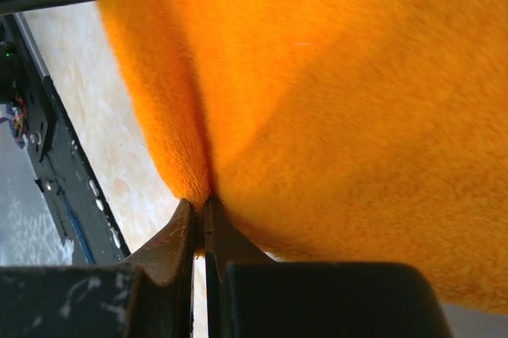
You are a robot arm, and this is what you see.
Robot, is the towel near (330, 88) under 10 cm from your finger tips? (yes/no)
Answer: Yes
